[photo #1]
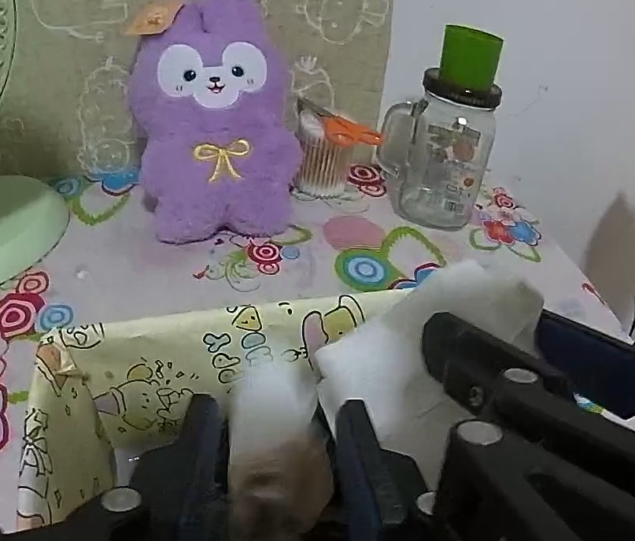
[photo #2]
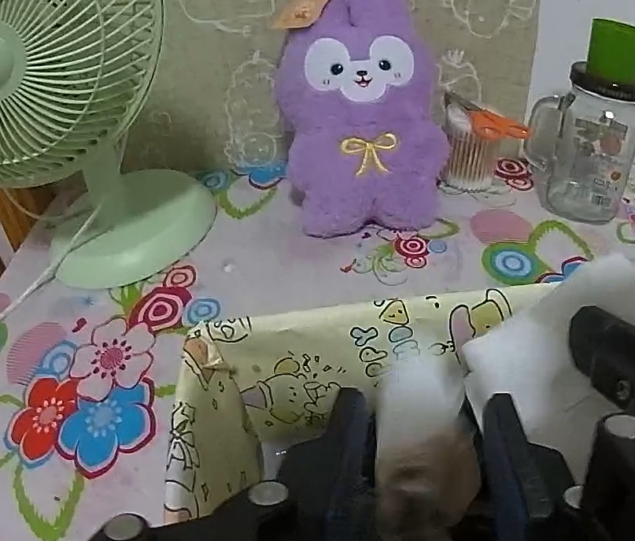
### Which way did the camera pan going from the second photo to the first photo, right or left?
right

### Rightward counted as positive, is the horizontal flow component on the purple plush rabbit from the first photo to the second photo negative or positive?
positive

